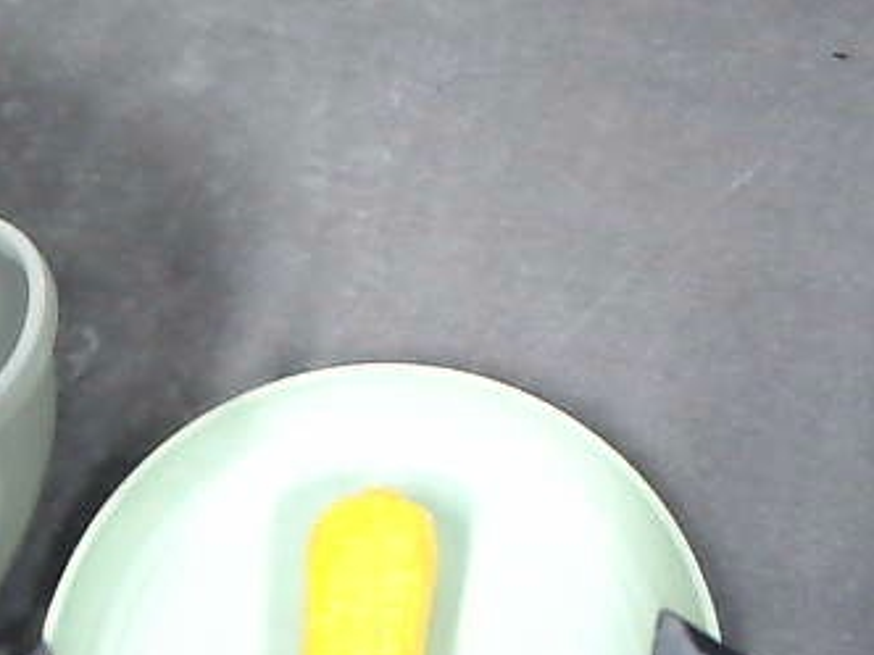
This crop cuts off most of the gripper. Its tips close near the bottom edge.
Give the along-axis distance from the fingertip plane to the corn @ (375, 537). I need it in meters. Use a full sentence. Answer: Only counting the approach direction, the corn @ (375, 537) is forward of the fingertip plane by 0.196m.
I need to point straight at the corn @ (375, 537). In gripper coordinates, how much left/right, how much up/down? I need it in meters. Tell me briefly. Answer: Go 0.007m to the right and 0.088m down.
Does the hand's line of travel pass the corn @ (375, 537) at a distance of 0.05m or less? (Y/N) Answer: N
